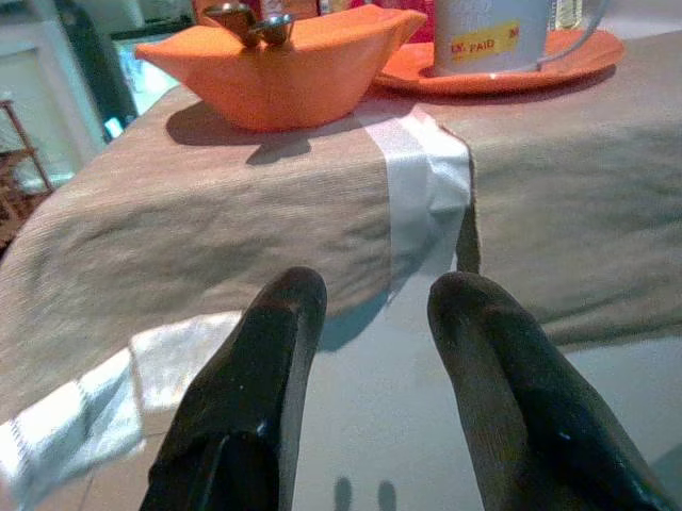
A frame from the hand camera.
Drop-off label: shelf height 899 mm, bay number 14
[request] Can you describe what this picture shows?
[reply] Two dark gripper fingers point toward a table with a brownish cloth, on which sit an orange bowl with metal utensils and a pale mug on an orange plate.
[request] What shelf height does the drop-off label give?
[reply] 899 mm
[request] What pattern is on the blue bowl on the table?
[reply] The bowl is orange, not blue, and has no visible pattern.
[request] Camera-to-point <459, 95> range, in mm?
[reply] 315 mm
[request] Identify whichever of point <336, 46> and the spoon at <252, 20> lies farther from the camera.
[reply] Point <336, 46>
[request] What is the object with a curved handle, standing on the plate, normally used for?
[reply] It is normally used for drinking beverages such as coffee or tea.
[request] Estimate the distance that separates the spoon at <252, 20> and point <85, 410>. I need it in mm.
[reply] 227 mm
